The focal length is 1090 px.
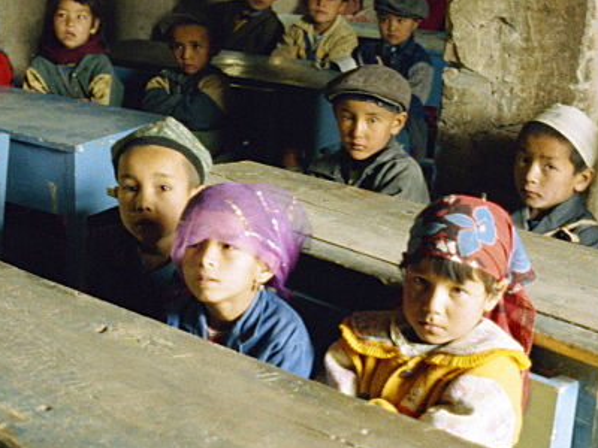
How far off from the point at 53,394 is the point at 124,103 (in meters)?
4.24

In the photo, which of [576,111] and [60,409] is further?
[576,111]

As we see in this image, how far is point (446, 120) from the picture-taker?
3.69 meters

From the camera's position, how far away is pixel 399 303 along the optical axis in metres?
2.45

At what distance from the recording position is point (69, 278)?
4258 millimetres

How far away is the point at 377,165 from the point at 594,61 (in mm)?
736

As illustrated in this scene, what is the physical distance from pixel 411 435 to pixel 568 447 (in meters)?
0.60

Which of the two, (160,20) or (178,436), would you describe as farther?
(160,20)

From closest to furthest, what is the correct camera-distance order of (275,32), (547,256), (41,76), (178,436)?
(178,436)
(547,256)
(41,76)
(275,32)

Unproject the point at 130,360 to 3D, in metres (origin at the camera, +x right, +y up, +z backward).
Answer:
(-0.30, -0.25, -1.95)

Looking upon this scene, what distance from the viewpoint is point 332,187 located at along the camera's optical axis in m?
3.21

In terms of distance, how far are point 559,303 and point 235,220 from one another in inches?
27.8

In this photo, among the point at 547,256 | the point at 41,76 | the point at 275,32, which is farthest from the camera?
the point at 275,32

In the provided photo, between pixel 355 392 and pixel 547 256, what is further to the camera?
pixel 547 256

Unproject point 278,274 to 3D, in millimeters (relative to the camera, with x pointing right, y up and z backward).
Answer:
(-46, -110, -2399)

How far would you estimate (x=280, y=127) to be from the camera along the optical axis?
5.48 metres

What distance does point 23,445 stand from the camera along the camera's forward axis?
1636mm

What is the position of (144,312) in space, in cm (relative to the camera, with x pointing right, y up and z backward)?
(-40, -23, -279)

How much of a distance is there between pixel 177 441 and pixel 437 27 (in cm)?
669

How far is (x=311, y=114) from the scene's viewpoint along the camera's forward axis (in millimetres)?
5356

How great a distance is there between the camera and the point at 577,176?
325cm

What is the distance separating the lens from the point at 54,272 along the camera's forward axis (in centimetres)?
476

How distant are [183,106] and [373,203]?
2372mm
